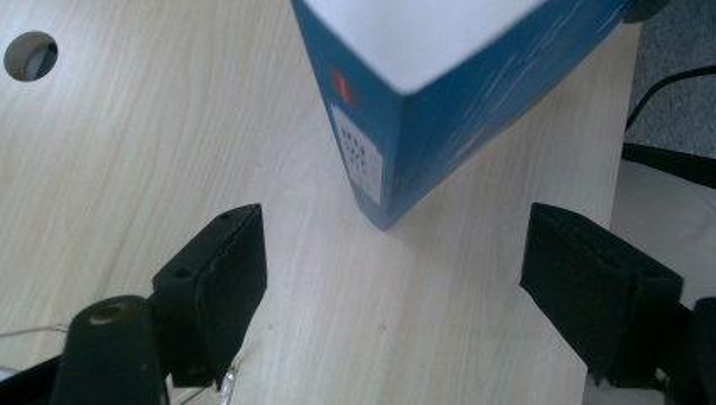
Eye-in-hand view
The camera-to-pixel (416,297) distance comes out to 281 mm.
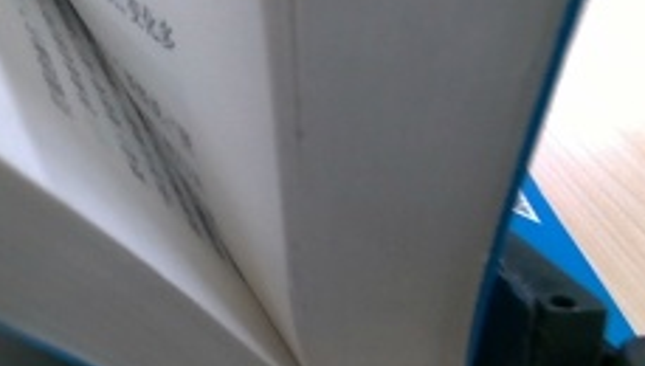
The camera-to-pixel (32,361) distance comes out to 63 mm.
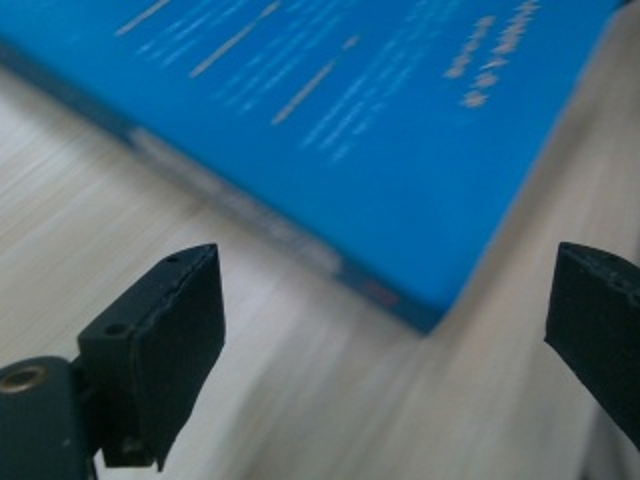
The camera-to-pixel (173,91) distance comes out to 158 mm.
